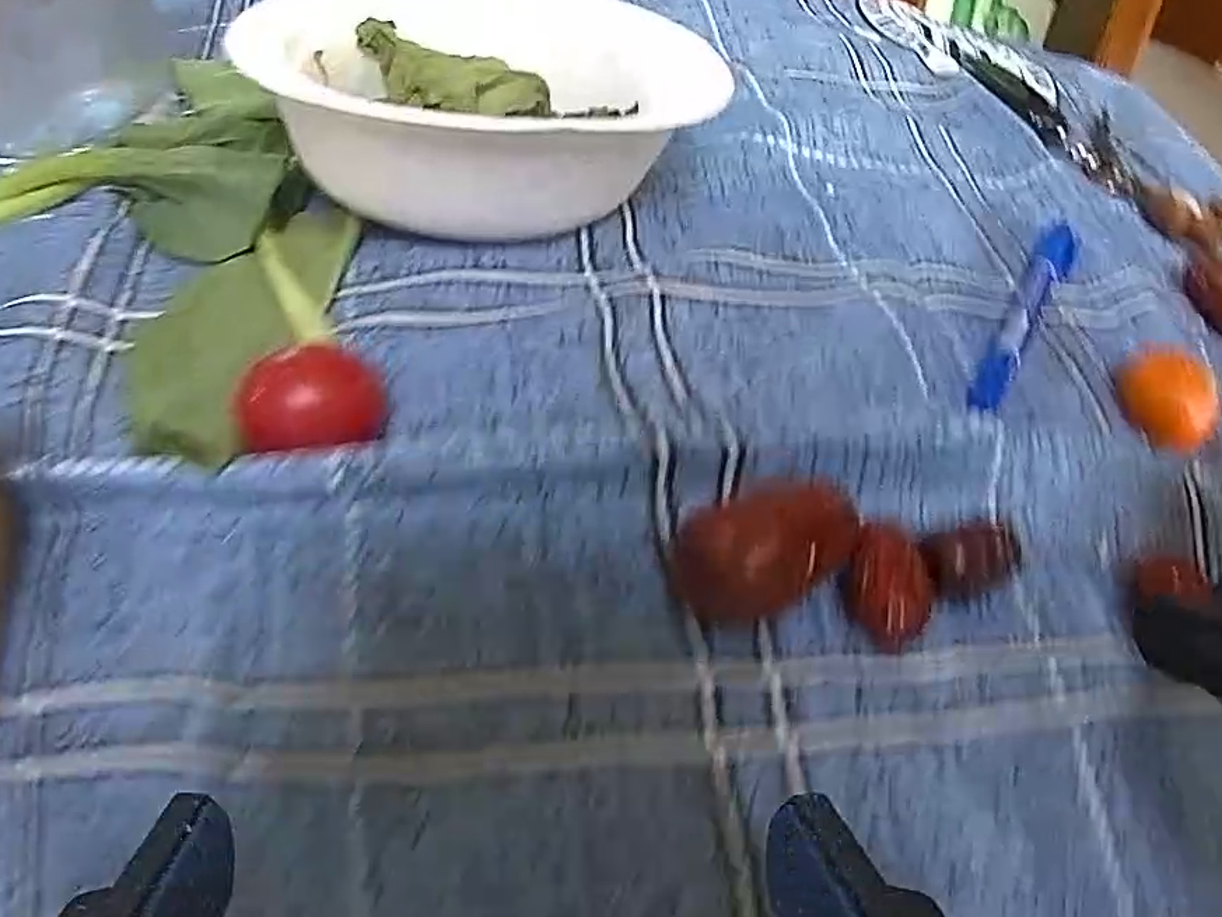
(1) Is the red tomato seen at (298, 398) located up or down from the white bowl seen at (416, 170), as seen in the picture?
(a) up (b) down
Solution: b
(2) Should the red tomato seen at (298, 398) be moved right or left so that it lands in the horizontal middle of the photo?
(a) right (b) left
Solution: a
(3) Toward which side of the image, left or right, must the white bowl seen at (416, 170) move to be horizontally centred?
(a) right (b) left
Solution: a
